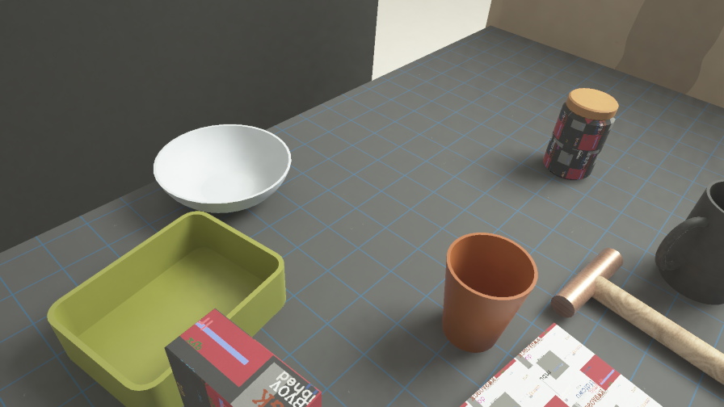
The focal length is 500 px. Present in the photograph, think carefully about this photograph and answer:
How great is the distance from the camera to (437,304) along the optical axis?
1.769 feet

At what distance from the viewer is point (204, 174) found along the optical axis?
2.215 ft

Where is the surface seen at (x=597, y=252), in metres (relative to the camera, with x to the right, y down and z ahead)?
(0.288, 0.060, 0.616)

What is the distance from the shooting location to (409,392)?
1.511 ft

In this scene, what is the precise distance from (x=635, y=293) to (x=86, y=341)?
0.578 m

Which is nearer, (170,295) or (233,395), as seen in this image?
(233,395)

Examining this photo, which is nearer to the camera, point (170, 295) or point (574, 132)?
point (170, 295)

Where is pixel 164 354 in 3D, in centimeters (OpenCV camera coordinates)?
(-18.5, 14.2, 47.1)

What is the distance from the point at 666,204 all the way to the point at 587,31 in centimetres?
48.3

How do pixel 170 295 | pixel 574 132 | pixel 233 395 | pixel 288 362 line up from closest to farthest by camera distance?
pixel 233 395, pixel 288 362, pixel 170 295, pixel 574 132

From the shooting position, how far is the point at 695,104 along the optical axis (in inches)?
36.53

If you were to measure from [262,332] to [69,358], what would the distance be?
176 mm

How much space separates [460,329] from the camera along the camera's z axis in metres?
0.477

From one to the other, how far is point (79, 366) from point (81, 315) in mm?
46

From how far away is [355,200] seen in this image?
66.1 cm

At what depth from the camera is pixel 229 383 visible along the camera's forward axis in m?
0.262

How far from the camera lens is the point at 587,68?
1.019m

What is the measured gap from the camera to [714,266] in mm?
533

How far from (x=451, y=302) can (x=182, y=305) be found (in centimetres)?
27.1

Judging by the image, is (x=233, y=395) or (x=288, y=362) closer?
(x=233, y=395)

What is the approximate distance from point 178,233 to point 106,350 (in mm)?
133

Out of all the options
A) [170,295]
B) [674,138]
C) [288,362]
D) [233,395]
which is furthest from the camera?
[674,138]

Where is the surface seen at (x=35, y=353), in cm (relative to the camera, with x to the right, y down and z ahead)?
(-30.3, 13.9, 46.7)
